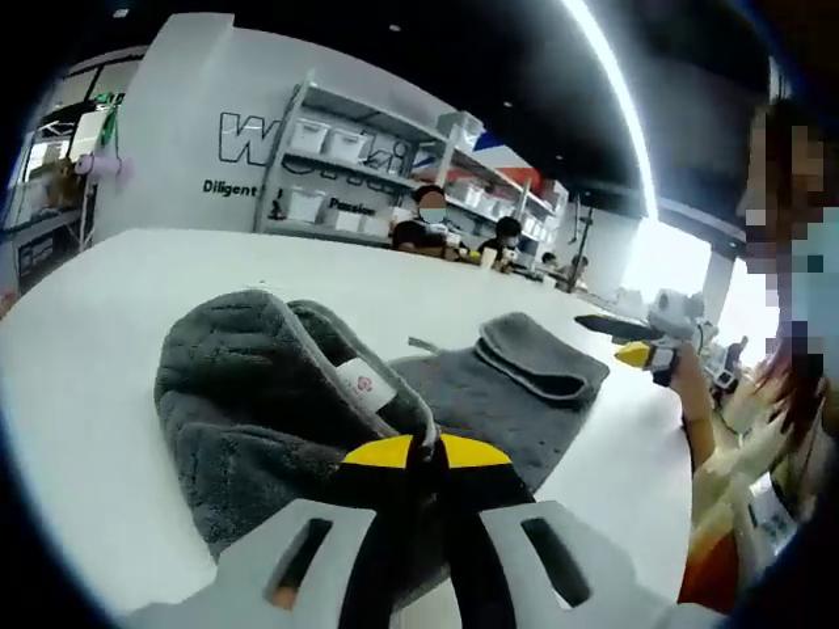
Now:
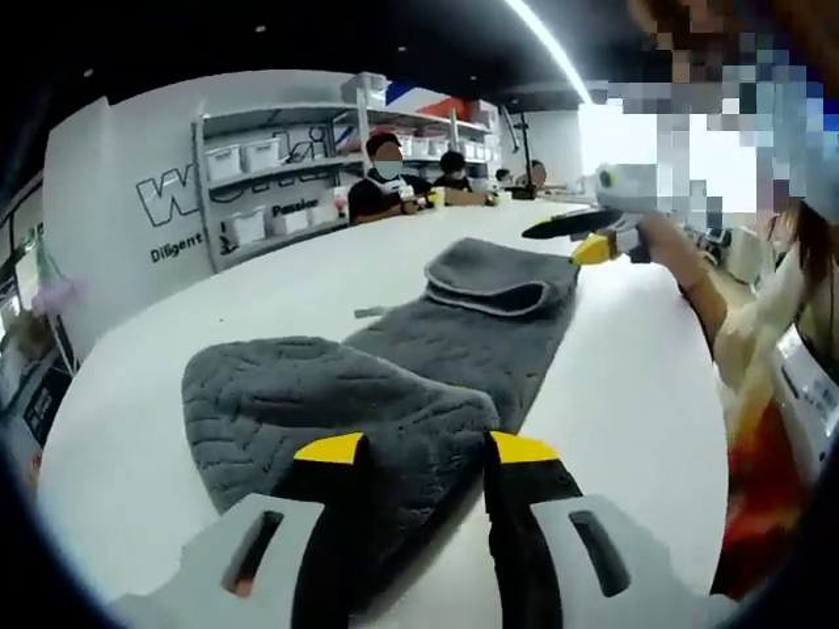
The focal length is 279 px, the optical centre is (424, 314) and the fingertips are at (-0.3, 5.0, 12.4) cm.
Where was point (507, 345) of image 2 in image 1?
[538, 421]
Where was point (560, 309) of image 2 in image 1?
[584, 406]
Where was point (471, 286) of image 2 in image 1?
[516, 358]
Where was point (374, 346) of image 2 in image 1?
[419, 378]
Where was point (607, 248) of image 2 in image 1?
[646, 357]
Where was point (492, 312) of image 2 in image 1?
[531, 389]
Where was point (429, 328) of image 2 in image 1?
[474, 381]
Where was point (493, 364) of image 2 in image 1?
[523, 433]
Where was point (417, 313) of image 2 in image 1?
[465, 364]
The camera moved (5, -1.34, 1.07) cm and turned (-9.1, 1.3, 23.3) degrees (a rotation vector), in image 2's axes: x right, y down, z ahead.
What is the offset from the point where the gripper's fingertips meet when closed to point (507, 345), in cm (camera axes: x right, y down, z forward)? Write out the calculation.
Same point in image 1: (538, 421)
Lens distortion: too large to triangulate
Estimated depth ~ 21.2 cm
Right of the camera ~ 6.6 cm
Down from the camera ~ 2.4 cm
From the fingertips = (right, down, depth) - fingertips = (6.6, 2.4, 21.2) - (-0.3, 5.0, 12.4) = (6.9, -2.6, 8.8) cm
Between the fingers? no
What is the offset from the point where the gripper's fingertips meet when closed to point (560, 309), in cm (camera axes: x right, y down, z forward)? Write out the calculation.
Same point in image 1: (584, 406)
Lens distortion: too large to triangulate
Estimated depth ~ 25.1 cm
Right of the camera ~ 13.4 cm
Down from the camera ~ -0.5 cm
From the fingertips = (right, down, depth) - fingertips = (13.4, -0.5, 25.1) - (-0.3, 5.0, 12.4) = (13.7, -5.5, 12.7) cm
Between the fingers? no
